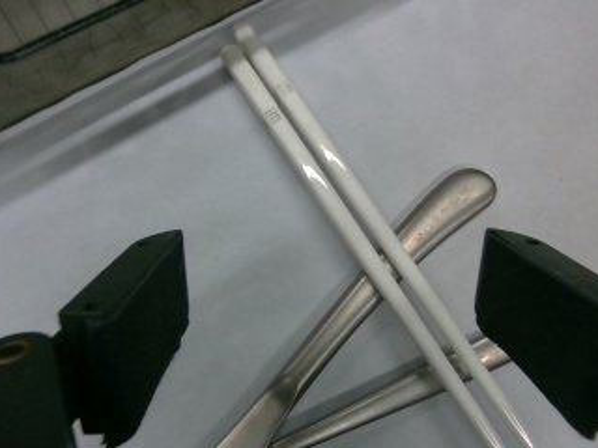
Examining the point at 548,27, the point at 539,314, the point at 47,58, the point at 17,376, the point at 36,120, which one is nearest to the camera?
the point at 17,376

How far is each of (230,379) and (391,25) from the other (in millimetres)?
151

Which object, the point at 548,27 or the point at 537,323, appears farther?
the point at 548,27

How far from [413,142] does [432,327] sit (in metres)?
0.07

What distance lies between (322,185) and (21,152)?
0.11m

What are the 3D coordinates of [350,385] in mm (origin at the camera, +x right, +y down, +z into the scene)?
(19, 59, 147)

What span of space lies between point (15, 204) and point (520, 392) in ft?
0.65

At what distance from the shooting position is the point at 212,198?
14.9 centimetres

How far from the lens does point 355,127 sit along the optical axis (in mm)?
157

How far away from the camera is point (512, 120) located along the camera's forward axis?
164 mm

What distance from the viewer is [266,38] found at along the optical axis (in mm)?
157

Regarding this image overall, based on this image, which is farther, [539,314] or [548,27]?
[548,27]

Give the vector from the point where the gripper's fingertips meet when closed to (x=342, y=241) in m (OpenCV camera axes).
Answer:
(0.006, 0.000, 0.040)

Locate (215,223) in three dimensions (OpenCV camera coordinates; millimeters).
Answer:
(-30, 0, 149)

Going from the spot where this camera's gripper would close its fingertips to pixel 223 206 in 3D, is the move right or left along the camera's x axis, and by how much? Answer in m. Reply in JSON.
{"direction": "left", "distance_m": 0.039}

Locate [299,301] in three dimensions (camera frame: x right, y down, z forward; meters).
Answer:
(0.000, 0.028, 0.149)

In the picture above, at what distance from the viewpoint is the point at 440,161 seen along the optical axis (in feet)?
0.52

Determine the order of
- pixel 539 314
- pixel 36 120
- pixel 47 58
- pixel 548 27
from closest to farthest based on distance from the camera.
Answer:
pixel 539 314
pixel 47 58
pixel 36 120
pixel 548 27

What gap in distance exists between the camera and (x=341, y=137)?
156mm

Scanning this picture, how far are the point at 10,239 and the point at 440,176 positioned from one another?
0.16m

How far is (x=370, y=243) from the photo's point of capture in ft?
0.51

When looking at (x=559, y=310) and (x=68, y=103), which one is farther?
(x=68, y=103)

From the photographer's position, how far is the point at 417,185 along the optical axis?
15.7 centimetres

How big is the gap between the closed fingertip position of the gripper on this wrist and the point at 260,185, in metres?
0.05

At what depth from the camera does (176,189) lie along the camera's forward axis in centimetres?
14.8

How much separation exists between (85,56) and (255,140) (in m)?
0.06

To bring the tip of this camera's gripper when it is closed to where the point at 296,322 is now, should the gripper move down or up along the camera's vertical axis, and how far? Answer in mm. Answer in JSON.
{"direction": "down", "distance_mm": 29}
